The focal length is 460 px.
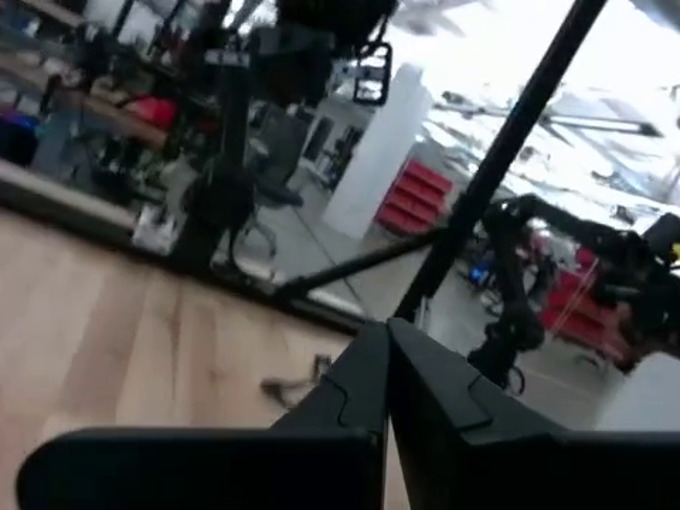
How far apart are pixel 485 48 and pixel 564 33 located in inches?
162.45

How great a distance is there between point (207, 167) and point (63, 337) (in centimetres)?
29.4

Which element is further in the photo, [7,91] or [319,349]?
[7,91]

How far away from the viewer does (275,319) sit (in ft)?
2.181

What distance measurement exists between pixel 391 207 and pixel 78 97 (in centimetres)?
310.6

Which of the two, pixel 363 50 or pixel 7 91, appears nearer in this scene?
pixel 363 50

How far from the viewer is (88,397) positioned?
353mm

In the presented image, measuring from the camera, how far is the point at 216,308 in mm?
603

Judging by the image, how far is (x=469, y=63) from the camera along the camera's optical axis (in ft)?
14.374

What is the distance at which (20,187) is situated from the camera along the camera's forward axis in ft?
2.033

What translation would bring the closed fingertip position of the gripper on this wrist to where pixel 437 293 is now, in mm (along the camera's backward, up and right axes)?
(-730, -52, 167)

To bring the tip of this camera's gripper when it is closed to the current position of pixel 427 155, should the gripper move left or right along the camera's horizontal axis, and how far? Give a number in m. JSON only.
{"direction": "right", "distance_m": 0.842}

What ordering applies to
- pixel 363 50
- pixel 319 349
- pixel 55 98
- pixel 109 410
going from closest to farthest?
pixel 109 410 → pixel 363 50 → pixel 319 349 → pixel 55 98

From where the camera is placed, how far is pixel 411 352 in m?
0.085

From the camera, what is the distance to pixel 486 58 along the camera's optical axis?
4.363 metres

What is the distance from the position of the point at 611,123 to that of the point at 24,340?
4781 millimetres

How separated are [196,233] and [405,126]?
409.0 cm

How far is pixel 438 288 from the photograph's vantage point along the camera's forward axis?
81.8 cm

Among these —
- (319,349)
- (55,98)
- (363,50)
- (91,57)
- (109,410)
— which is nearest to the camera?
(109,410)

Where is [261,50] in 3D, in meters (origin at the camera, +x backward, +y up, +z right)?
(-0.388, 0.173, -0.066)

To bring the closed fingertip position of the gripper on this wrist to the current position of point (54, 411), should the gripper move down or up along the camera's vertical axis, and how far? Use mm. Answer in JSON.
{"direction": "down", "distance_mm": 92}

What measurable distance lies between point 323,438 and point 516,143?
779 millimetres

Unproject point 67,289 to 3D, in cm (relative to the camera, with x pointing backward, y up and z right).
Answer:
(-48.0, -3.6, -28.5)

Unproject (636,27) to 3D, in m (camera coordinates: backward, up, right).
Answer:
(-3.272, 1.649, 2.153)

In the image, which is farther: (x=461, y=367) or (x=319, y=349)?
(x=319, y=349)

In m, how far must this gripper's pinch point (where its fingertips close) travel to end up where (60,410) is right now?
0.319

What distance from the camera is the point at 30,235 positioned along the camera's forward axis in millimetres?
550
